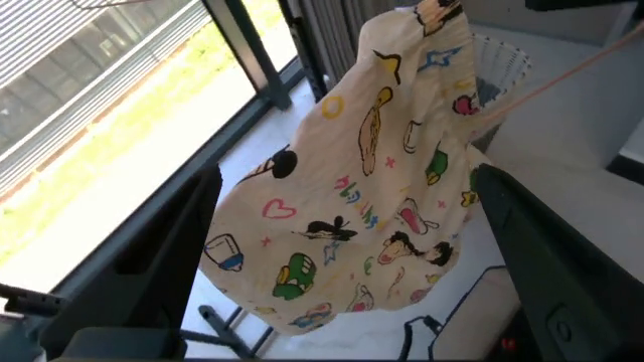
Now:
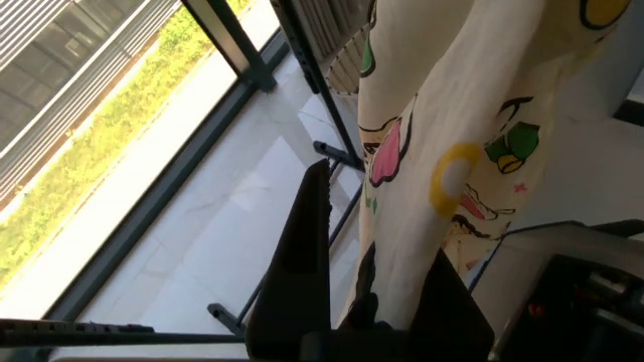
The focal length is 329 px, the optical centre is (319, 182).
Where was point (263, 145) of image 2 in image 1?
hidden
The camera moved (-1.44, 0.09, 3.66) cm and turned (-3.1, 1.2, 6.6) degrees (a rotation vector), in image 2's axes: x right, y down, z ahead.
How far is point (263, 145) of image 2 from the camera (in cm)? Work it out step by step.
Match in image 1: hidden, so can't triangulate
Depth: about 124.4 cm
